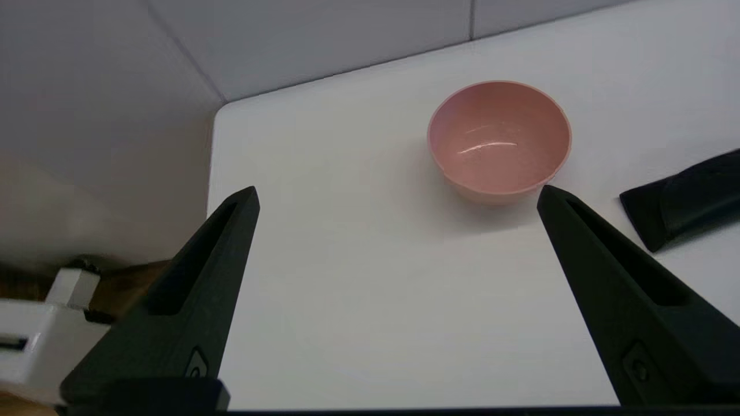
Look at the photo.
farther of the surface at (633, 295) and the surface at (352, 158): The surface at (352, 158)
depth to the surface at (180, 350): 68 mm
the surface at (41, 134) depth from viewpoint: 625 mm
more remote of the surface at (529, 55) and the surface at (666, 346): The surface at (529, 55)
distance camera to the surface at (712, 316): 72 mm
the surface at (666, 346) distance from the surface at (633, 295): 12 mm
